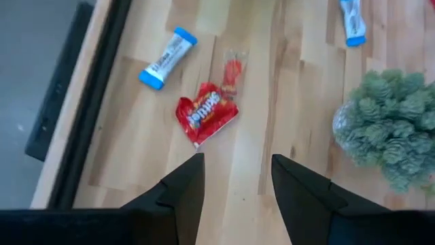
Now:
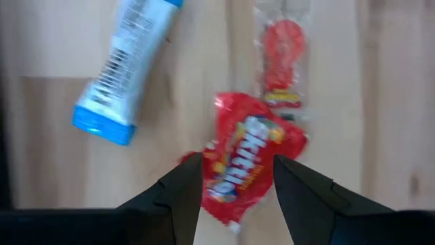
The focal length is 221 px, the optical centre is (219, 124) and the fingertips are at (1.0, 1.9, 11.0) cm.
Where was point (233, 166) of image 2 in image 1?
[201, 107]
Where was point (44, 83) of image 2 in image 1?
[131, 60]
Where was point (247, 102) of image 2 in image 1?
[213, 87]
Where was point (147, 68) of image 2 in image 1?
[176, 62]
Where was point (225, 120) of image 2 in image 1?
[202, 91]
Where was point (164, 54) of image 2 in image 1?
[182, 61]
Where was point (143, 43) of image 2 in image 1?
[176, 53]
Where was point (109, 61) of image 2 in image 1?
[162, 56]
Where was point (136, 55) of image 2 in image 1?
[173, 56]
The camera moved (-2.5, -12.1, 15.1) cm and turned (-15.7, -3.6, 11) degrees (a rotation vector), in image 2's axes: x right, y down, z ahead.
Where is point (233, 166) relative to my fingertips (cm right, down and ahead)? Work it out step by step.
Match in image 1: (201, 107)
Lens distortion: small
Corrected for the turn = (201, 107) rotated by (15.7, 3.6, -11) degrees = (205, 46)
Disparity in y = 46 - 166 = -120 px
Pixels from centre = 46 - 124 = -78 px
Depth = (focal length * move down - pixels from centre * move ahead) / disparity = (221 * (-12.1) - (-78) * 15.1) / (-120) = (-2674.1 - (-1177.8)) / (-120) = -1496.3 / (-120) = 12.5 cm
Right of the camera = (x - centre x) * depth / focal length = (233 - 219) * 12.5 / 221 = 0.8 cm
Down from the camera = (y - centre y) * depth / focal length = (166 - 124) * 12.5 / 221 = 2.4 cm
Offset = (right, down, depth) - fingertips = (0.8, 2.4, 12.5) - (1.0, 1.9, 11.0) = (-0.2, 0.5, 1.5) cm
Between the fingers? maybe
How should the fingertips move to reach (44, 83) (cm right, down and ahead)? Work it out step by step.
Match in image 1: (131, 60)
Lens distortion: small
Corrected for the turn = (131, 60) rotated by (15.7, 3.6, -11) degrees = (120, 9)
Disparity in x = 120 - 44 = 76 px
Pixels from centre = 120 - 219 = -99 px
Depth = (focal length * move right - pixels from centre * move ahead) / disparity = (221 * (-2.5) - (-99) * 15.1) / 76 = (-552.5 - (-1494.9)) / 76 = 942.4 / 76 = 12.4 cm
Right of the camera ≈ -10.0 cm
Down from the camera ≈ -2.3 cm
Offset = (right, down, depth) - fingertips = (-10.0, -2.3, 12.4) - (1.0, 1.9, 11.0) = (-11.0, -4.2, 1.4) cm
Between the fingers? no
